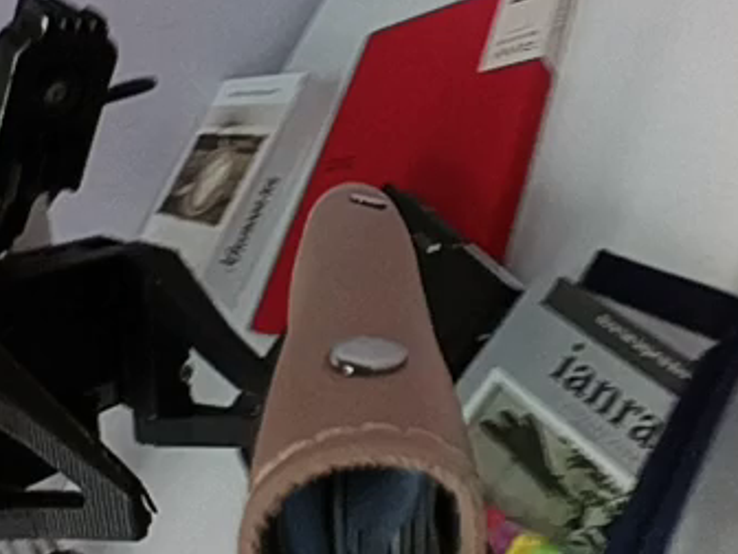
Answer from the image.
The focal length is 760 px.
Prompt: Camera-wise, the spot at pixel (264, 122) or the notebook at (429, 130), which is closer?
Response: the notebook at (429, 130)

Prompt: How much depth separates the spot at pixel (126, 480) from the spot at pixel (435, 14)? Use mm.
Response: 451 mm

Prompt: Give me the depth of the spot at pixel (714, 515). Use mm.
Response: 233 mm

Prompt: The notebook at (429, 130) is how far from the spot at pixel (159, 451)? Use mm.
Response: 352 mm

